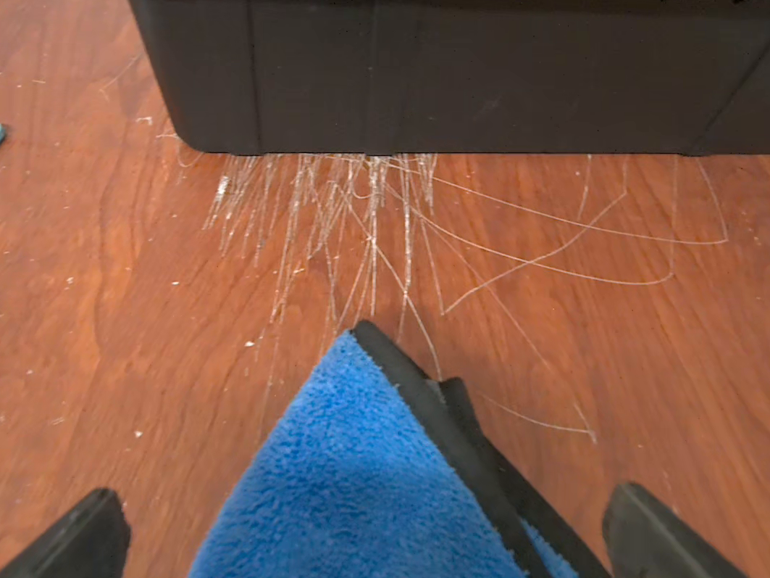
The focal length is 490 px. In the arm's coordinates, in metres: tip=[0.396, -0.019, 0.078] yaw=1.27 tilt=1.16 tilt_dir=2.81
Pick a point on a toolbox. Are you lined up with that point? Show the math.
Toolbox: at (526, 36)
Spot straight below the gripper: (360, 562)
Offset right in the image ≈ 0.060 m
Offset up in the image ≈ 0.162 m
Image right, in the arm's axes = (cos(yaw), sin(yaw)) = (cos(1.27), sin(1.27)) = (0.296, 0.955)
Image up, in the arm's axes = (-sin(yaw), cos(yaw)) = (-0.955, 0.296)
Move = offset right × image right + offset up × image up = 0.060 × (0.296, 0.955) + 0.162 × (-0.955, 0.296) = (-0.137, 0.105) m
New position = tip + move = (0.396, -0.019) + (-0.137, 0.105) = (0.259, 0.086) m
Distance to move = √((-0.137)² + 0.105²) = 0.173 m
Lined up (within 0.02 m)? 0.173 ≥ 0.02, so no
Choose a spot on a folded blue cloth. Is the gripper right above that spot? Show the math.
Folded blue cloth: at (323, 563)
Spot straight below the gripper: (360, 562)
Offset right in the image ≈ -0.010 m
Offset up in the image ≈ 0.000 m
Image right, in the arm's axes = (cos(yaw), sin(yaw)) = (cos(1.27), sin(1.27)) = (0.296, 0.955)
Image up, in the arm's axes = (-sin(yaw), cos(yaw)) = (-0.955, 0.296)
Move = offset right × image right + offset up × image up = -0.010 × (0.296, 0.955) + 0.000 × (-0.955, 0.296) = (-0.003, -0.010) m
New position = tip + move = (0.396, -0.019) + (-0.003, -0.010) = (0.393, -0.029) m
Distance to move = √((-0.003)² + (-0.010)²) = 0.010 m
Lined up (within 0.02 m)? 0.010 < 0.02, so yes
